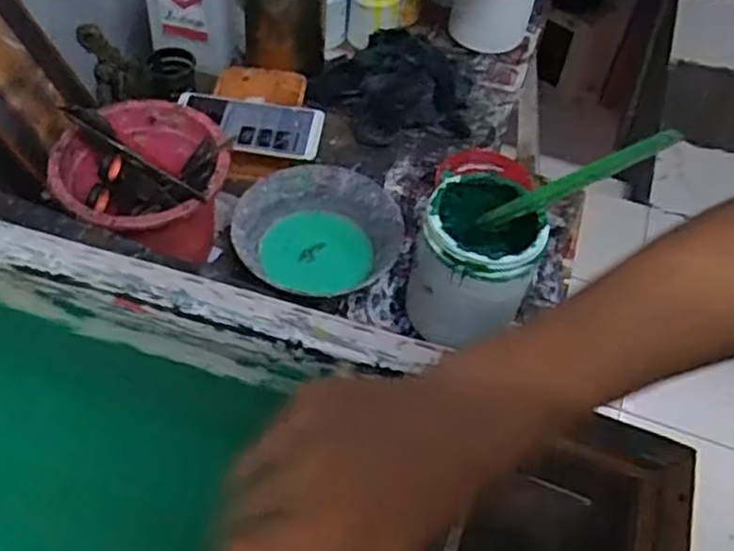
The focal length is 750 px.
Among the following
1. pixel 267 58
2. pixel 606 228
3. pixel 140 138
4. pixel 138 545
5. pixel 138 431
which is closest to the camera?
pixel 138 545

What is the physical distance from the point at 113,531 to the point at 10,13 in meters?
0.507

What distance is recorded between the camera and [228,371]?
0.463 metres

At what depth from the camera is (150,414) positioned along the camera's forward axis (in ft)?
1.458

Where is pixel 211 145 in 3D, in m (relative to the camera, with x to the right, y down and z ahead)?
(-0.139, -0.116, 0.658)

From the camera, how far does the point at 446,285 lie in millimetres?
622

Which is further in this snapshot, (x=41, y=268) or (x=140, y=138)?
(x=140, y=138)

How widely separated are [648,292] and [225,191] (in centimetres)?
54.3

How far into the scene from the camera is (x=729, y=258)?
1.144 feet

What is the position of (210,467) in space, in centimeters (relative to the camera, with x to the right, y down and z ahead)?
(-8.9, 10.8, 42.6)

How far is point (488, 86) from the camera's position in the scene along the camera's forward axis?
929 mm

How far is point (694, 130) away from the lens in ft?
7.641

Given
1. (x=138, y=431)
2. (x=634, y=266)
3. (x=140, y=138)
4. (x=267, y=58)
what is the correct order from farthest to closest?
(x=267, y=58) > (x=140, y=138) > (x=138, y=431) > (x=634, y=266)

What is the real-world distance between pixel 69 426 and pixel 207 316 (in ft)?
0.333

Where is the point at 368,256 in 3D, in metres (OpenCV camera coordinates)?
(0.001, -0.019, 0.723)

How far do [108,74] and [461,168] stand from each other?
382 mm

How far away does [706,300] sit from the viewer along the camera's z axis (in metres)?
0.348

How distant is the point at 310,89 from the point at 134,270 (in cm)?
45.9

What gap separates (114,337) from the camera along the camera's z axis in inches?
18.72

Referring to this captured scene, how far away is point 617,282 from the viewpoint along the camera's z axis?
354 mm

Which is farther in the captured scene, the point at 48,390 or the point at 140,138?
the point at 140,138

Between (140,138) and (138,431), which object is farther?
(140,138)

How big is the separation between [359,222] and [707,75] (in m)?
1.945
